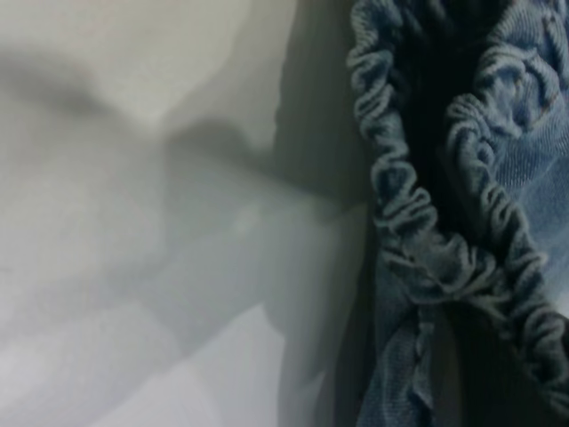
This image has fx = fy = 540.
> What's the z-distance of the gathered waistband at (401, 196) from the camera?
12.6 centimeters
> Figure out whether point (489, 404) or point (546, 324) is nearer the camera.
point (489, 404)
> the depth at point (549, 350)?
10.4 centimeters
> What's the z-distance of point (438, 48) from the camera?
13.3 centimeters
